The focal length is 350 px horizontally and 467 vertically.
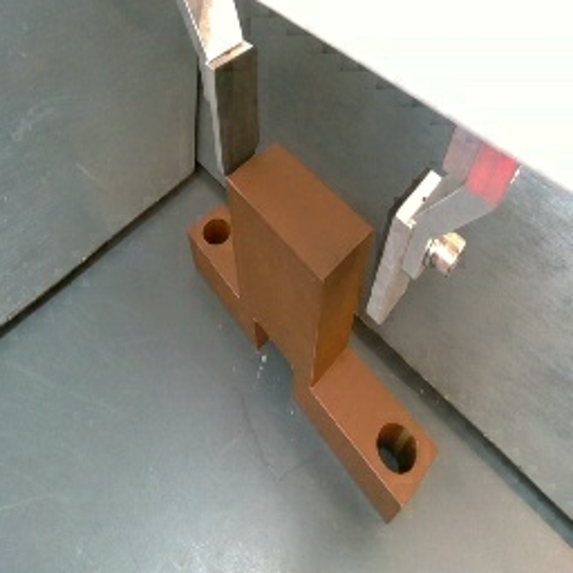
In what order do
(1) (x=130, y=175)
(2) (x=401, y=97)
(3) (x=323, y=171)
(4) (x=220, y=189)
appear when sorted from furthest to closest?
(4) (x=220, y=189)
(1) (x=130, y=175)
(3) (x=323, y=171)
(2) (x=401, y=97)

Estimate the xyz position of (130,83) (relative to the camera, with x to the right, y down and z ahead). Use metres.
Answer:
(-0.116, -0.120, 0.271)

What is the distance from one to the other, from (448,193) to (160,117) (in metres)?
0.25

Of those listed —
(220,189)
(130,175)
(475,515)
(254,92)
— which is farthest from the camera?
(220,189)

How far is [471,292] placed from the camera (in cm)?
19.8

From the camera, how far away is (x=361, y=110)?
0.756 ft

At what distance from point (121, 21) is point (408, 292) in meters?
0.26

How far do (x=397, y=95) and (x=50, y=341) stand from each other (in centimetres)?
26.0

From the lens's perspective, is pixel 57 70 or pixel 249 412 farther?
pixel 57 70

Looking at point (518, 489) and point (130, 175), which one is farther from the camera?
point (130, 175)

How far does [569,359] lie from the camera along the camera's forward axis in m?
0.18

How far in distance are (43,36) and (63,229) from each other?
0.10 meters

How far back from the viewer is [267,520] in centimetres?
18.6

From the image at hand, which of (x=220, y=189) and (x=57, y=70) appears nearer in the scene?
(x=57, y=70)

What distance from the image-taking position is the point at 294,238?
0.462 ft

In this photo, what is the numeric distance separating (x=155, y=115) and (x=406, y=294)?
219mm

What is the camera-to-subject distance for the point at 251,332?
0.732ft

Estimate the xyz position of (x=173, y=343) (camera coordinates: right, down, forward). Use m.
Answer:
(-0.071, 0.027, 0.235)

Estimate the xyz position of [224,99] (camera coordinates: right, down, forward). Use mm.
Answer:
(-24, -62, 153)

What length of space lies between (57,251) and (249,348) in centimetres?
14.9

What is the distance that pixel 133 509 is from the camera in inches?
7.42

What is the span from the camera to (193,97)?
299 millimetres

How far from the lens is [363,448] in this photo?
0.565 ft
